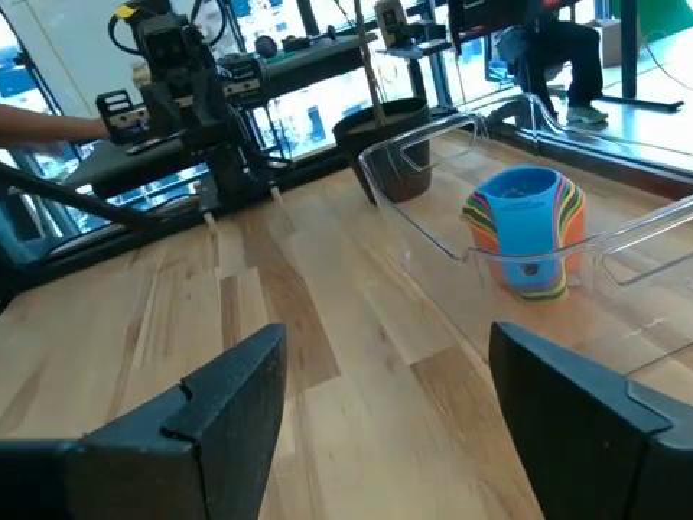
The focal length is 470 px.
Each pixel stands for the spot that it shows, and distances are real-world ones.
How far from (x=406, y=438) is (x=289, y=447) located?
0.07 meters

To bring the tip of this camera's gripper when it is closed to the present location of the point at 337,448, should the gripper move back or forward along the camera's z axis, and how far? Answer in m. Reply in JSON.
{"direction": "forward", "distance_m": 0.171}

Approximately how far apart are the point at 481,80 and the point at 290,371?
3.51m

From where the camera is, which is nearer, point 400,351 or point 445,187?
point 400,351

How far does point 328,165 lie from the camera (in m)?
0.75

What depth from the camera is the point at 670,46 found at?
3666mm

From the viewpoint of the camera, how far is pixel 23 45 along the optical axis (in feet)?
9.90

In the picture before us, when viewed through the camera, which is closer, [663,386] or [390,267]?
[663,386]

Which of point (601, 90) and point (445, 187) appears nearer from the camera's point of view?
point (445, 187)

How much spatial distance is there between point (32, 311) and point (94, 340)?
201 mm

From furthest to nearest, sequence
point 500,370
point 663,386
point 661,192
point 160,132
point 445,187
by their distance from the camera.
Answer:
point 445,187 → point 160,132 → point 661,192 → point 663,386 → point 500,370

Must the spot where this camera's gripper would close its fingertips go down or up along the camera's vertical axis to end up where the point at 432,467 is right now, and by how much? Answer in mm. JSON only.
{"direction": "down", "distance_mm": 93}

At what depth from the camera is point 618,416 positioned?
0.06 metres

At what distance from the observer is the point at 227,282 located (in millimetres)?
519

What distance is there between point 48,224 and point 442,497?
2.505 ft

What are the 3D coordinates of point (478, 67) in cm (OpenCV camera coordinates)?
(96.3, -140.5, 339.6)

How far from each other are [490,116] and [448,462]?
550 millimetres

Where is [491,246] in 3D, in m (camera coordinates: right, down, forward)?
(0.103, -0.010, 0.330)

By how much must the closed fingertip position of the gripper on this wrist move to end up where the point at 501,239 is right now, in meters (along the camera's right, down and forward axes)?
(0.093, -0.033, 0.205)

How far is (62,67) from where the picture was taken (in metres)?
3.08

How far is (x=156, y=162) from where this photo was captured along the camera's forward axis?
1.04 meters

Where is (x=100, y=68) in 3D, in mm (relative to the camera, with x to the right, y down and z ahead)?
(-1637, -1273, 3099)

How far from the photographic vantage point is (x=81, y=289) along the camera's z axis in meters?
0.63

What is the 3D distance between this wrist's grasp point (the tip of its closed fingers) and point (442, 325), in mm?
248

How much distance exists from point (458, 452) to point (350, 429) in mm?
69

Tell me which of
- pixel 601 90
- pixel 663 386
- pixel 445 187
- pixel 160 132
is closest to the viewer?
pixel 663 386

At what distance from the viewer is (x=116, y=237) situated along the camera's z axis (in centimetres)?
73.9
